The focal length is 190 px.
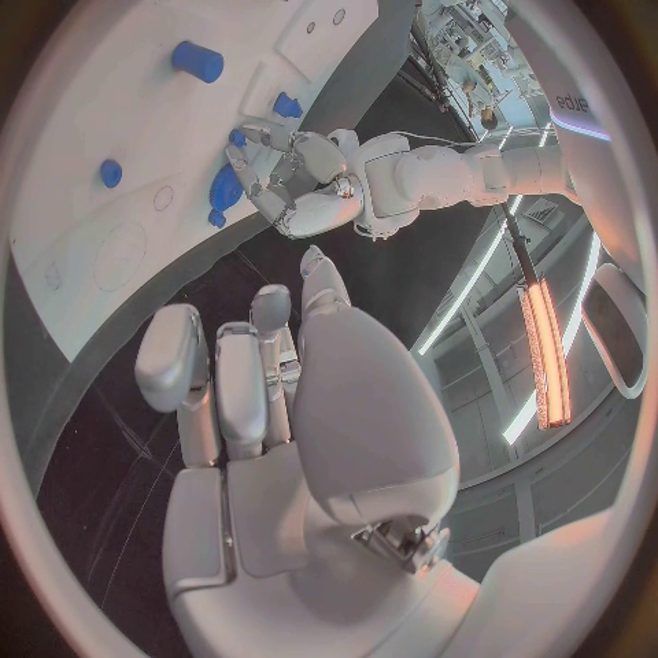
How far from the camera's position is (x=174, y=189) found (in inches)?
5.21

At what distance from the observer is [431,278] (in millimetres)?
1051

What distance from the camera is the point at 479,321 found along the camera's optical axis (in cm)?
198.5

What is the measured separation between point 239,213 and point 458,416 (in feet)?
9.680

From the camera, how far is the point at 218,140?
0.142 meters

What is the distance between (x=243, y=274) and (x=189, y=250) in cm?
73.7

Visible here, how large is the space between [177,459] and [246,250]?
87.7cm

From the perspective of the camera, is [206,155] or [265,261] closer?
[206,155]

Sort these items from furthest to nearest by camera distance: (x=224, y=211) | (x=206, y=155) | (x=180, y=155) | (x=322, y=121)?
1. (x=322, y=121)
2. (x=224, y=211)
3. (x=206, y=155)
4. (x=180, y=155)

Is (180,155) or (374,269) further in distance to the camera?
(374,269)

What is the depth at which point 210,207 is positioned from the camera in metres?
0.210

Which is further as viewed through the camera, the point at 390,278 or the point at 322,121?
the point at 390,278

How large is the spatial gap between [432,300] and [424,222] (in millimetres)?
436

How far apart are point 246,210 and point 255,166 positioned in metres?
0.096

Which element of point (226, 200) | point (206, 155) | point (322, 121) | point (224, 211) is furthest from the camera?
point (322, 121)

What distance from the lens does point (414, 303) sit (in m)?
1.156

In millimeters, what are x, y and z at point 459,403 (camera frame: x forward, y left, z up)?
(2114, -1954, -854)

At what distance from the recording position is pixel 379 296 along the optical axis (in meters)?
1.160

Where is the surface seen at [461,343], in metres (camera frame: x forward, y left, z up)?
(2.361, -2.132, -0.181)

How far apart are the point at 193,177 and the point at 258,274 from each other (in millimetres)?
857

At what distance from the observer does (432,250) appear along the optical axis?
3.166ft

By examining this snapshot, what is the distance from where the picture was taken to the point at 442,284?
105.5 cm

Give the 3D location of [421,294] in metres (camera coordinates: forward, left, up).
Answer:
(1.115, -0.658, 0.184)
